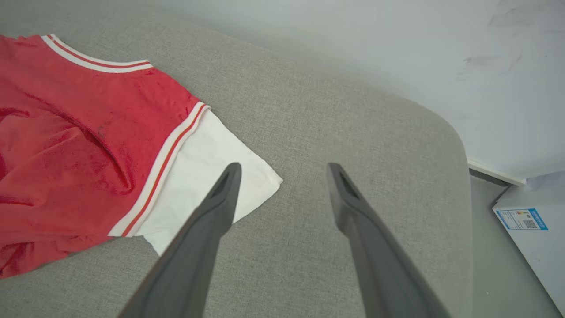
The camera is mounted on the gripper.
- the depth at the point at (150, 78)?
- Roughly 252 millimetres
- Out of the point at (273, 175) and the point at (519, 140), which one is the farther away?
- The point at (519, 140)
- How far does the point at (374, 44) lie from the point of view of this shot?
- Roughly 402 millimetres
